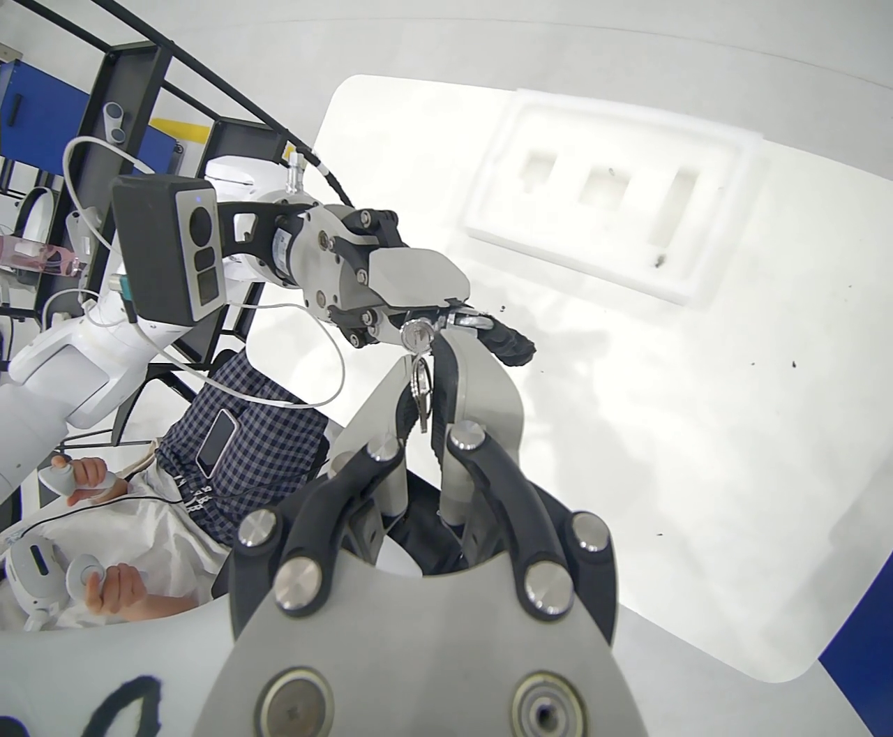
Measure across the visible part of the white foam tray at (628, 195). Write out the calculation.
Actual size: about 31.8 cm
Edge pixels: (490, 144), (729, 222)
Size in pixels = sqrt((729 - 490)^2 + (222 - 144)^2) = 251 px
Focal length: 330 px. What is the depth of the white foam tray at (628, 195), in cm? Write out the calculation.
Depth = focal length * actual size / size in pixels = 330 * 31.8 / 251 = 41.8 cm
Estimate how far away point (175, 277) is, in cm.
15.4
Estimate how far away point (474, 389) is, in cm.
9.5
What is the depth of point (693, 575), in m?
0.382
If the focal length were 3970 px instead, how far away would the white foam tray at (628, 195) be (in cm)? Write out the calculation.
Depth = focal length * actual size / size in pixels = 3970 * 31.8 / 251 = 503.0 cm
